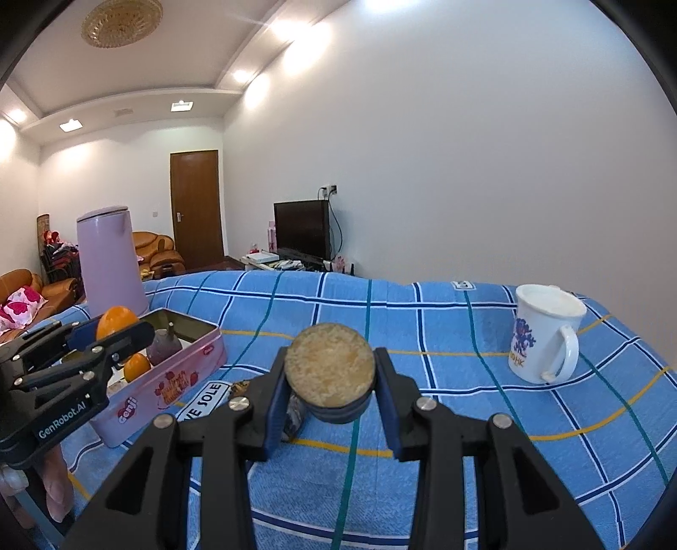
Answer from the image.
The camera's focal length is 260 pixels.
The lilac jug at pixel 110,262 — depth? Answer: Maybe 338 mm.
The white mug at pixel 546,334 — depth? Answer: Maybe 199 mm.
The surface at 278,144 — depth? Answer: Maybe 2344 mm.
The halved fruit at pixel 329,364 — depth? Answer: Maybe 100 mm.
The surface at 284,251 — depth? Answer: Maybe 2356 mm.
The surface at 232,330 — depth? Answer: Maybe 373 mm.
